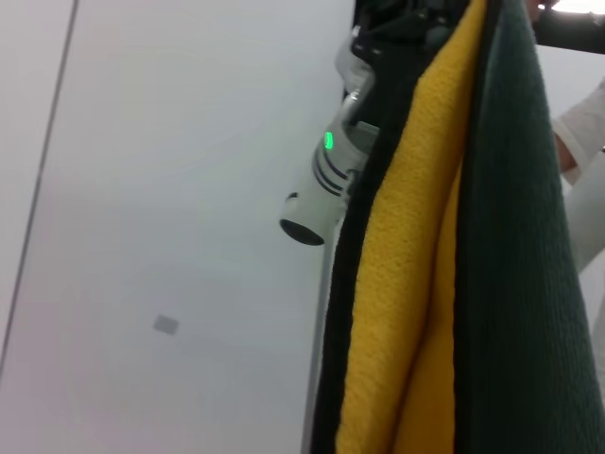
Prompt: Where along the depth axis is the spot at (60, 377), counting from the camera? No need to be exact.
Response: Estimated at 73 centimetres.

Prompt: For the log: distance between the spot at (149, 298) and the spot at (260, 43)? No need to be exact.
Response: Close to 38 centimetres.

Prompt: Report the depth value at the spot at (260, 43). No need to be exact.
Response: It's roughly 82 centimetres from the lens.

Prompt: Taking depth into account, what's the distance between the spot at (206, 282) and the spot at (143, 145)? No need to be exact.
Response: Estimated: 20 centimetres.

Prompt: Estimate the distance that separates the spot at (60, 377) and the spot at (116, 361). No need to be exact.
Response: The distance is about 7 centimetres.

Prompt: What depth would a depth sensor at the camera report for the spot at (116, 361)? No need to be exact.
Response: 75 centimetres from the camera.

